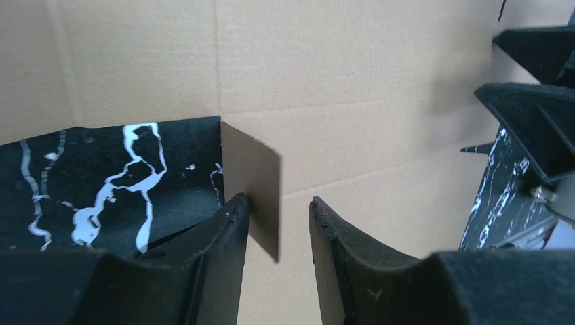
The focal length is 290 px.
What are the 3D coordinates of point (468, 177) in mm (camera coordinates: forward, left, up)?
(333, -213, -14)

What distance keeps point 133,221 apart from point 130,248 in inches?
0.65

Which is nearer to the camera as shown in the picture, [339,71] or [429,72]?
[339,71]

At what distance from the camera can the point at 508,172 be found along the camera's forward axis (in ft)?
1.283

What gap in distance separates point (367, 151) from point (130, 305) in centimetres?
20.6

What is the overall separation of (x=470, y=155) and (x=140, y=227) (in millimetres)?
326

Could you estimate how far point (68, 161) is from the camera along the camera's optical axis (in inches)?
5.06

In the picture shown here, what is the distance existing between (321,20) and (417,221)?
0.232 m

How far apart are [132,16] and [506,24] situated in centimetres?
30.6

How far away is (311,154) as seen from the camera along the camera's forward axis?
19.8cm

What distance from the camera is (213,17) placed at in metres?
0.136

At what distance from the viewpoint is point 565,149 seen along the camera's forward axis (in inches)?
7.80

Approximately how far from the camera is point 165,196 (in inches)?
6.17

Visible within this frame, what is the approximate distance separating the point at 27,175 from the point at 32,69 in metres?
0.045

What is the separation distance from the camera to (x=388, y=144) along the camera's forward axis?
0.236m

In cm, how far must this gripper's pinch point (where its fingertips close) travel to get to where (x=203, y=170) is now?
4.6

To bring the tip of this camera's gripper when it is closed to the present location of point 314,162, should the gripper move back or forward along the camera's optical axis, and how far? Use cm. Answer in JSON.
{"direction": "forward", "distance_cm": 5.3}

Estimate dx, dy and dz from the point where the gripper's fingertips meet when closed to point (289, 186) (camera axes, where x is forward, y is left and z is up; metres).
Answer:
(0.049, -0.008, 0.003)

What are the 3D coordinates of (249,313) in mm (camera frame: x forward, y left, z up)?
(224, 25, -114)

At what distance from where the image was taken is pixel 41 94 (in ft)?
0.376

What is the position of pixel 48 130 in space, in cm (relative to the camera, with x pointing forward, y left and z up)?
(12.0, 9.7, 1.5)

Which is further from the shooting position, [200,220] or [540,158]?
[540,158]

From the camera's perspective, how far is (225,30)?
0.141m

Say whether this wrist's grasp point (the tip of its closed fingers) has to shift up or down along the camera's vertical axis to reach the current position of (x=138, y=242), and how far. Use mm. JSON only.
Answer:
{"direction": "down", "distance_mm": 24}

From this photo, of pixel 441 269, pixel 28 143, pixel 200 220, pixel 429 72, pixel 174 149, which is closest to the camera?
pixel 441 269

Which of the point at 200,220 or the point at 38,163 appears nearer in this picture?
the point at 38,163

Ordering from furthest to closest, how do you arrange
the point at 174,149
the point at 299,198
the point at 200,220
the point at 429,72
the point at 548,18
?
the point at 548,18, the point at 429,72, the point at 299,198, the point at 200,220, the point at 174,149
